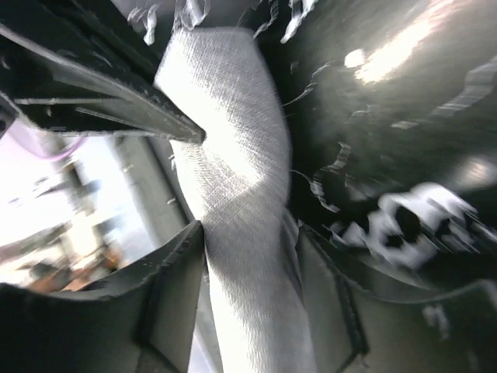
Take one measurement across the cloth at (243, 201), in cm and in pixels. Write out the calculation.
Physical size ≈ 4.6 cm
Edges: (193, 213), (288, 191)
Size in pixels = √((288 - 193)² + (213 - 191)²) = 98 px
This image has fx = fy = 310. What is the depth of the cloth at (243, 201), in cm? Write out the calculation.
Distance from the camera = focal length × physical size / size in pixels = 310 × 4.6 / 98 = 14.6 cm
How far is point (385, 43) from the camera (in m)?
0.10
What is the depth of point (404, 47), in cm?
9.3
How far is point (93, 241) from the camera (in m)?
0.89
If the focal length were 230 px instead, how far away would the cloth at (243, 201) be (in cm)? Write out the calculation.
Distance from the camera = focal length × physical size / size in pixels = 230 × 4.6 / 98 = 10.8 cm
